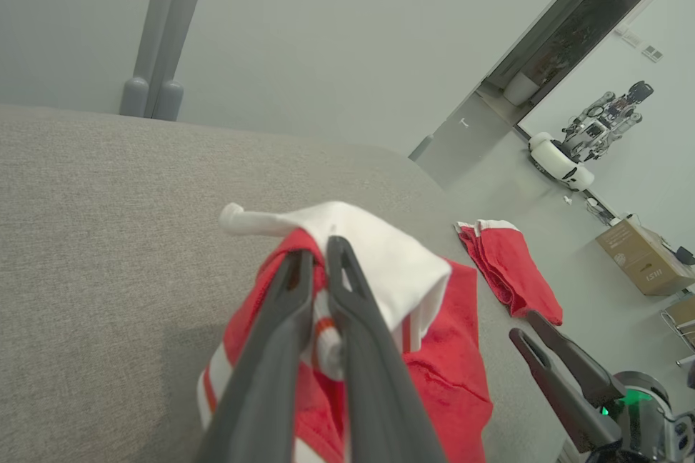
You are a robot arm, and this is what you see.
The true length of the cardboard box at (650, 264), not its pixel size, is 0.6 m.
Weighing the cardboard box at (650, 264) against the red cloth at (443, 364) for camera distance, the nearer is the red cloth.
